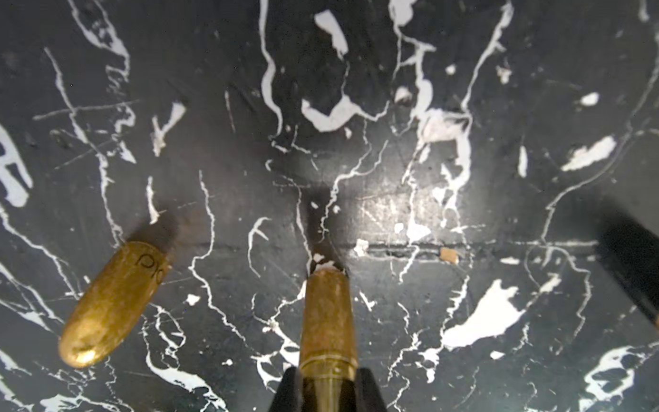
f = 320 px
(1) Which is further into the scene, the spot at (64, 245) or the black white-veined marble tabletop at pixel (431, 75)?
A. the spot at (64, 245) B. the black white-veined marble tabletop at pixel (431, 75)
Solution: A
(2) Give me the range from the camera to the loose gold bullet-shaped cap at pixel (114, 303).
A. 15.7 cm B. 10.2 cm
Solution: B
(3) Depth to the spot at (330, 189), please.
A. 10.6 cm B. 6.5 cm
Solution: A
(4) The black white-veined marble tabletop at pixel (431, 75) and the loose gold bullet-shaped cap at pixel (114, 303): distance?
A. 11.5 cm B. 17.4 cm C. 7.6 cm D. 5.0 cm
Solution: A
